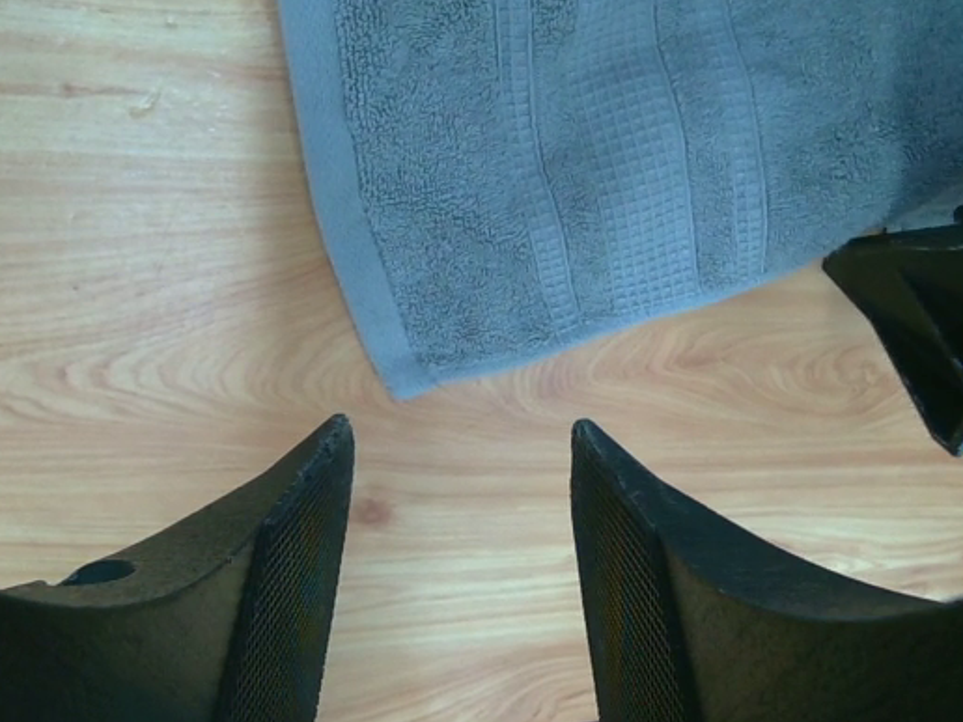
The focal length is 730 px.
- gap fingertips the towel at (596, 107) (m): 0.122
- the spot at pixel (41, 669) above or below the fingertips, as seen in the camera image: below
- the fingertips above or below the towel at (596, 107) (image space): below
